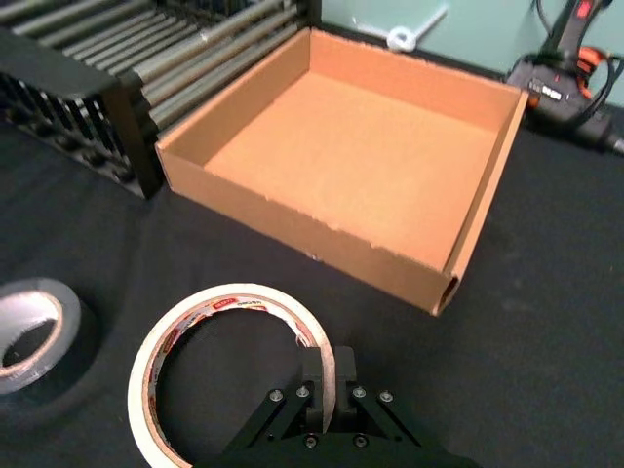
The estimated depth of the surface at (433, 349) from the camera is 8.1 inches.
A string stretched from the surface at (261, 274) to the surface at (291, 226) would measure 1.3 inches.
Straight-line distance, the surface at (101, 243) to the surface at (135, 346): 3.1 inches.
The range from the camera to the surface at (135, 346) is 8.0 inches.
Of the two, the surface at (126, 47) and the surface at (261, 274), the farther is the surface at (126, 47).
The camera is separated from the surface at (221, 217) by 10.2 inches.
